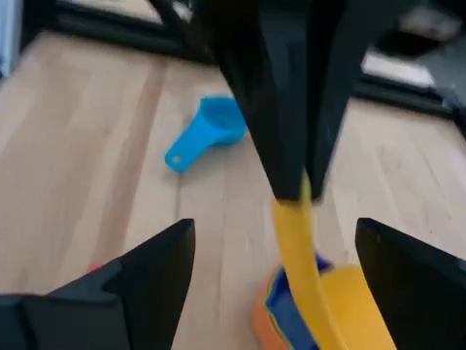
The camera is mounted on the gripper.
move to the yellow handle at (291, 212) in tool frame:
0.6 cm to the right, 0.5 cm up and 0.4 cm forward
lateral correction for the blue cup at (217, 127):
left
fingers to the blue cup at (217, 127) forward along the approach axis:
27.1 cm
